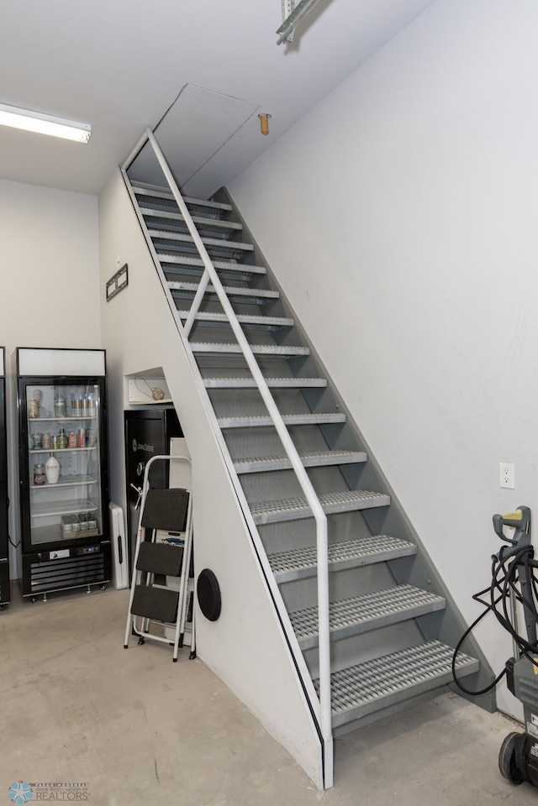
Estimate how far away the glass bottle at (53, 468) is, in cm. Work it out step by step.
Edges: (52, 453), (52, 484)
Physical span ~ 27.2 cm
Span in pixels = 484 - 453 = 31 px
Focal length ~ 530 px
Distance = focal length * physical span / span in pixels = 530 * 27.2 / 31 = 465.0 cm
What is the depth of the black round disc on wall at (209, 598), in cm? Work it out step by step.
Edges: (206, 568), (212, 622)
Physical span ~ 30.9 cm
Span in pixels = sqrt((212 - 206)**2 + (622 - 568)**2) = 54 px
Distance = focal length * physical span / span in pixels = 530 * 30.9 / 54 = 303.3 cm
